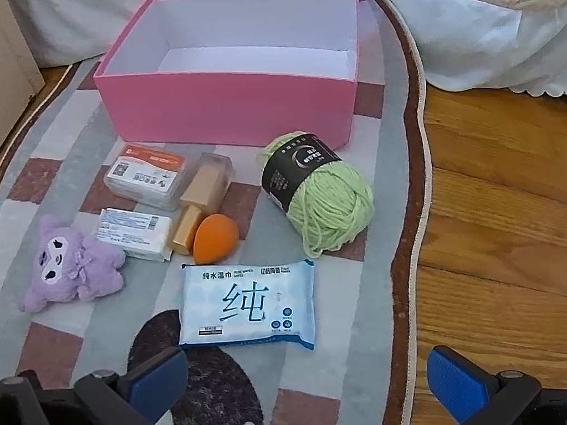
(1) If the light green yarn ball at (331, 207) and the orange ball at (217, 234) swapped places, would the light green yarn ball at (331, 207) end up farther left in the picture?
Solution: Yes
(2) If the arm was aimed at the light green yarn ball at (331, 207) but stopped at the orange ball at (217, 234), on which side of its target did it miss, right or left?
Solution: Left
